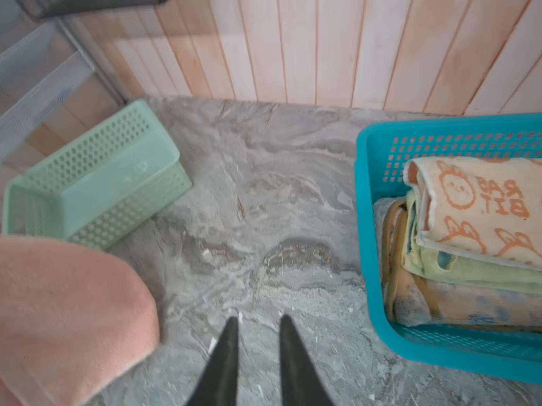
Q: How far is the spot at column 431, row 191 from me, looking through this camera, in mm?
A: Approx. 277 millimeters.
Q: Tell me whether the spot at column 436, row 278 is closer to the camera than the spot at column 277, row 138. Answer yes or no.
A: Yes.
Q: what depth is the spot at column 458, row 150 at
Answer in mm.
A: Approx. 323 millimeters.
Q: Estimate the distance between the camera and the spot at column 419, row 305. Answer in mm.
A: Approx. 265 millimeters.
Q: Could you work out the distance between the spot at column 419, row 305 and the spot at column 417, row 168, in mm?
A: Approx. 162 millimeters.
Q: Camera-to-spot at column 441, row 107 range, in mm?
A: Approx. 449 millimeters.
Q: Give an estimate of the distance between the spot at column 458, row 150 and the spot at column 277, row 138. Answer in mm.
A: Approx. 300 millimeters.
